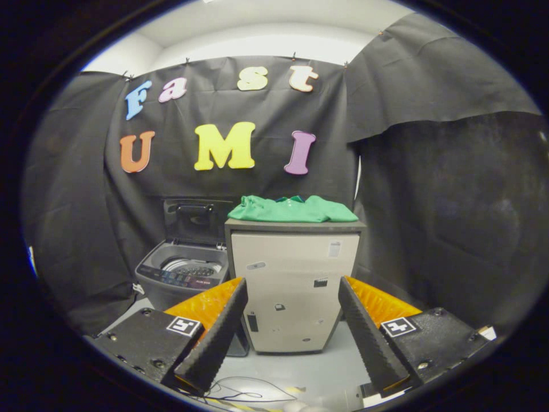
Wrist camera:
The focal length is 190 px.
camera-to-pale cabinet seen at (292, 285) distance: 21in
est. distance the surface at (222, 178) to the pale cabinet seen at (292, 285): 31in
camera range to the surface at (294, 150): 42in
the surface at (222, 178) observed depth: 42in
